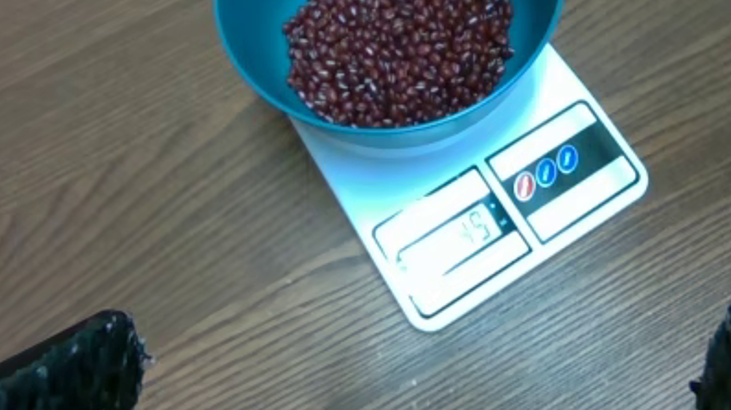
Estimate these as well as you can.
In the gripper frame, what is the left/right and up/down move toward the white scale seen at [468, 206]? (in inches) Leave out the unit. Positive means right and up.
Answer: (0.8, -4.1)
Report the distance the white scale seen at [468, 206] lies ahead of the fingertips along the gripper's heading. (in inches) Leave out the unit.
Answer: 8.0
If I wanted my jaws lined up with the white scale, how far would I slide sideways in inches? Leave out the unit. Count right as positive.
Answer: 0.8
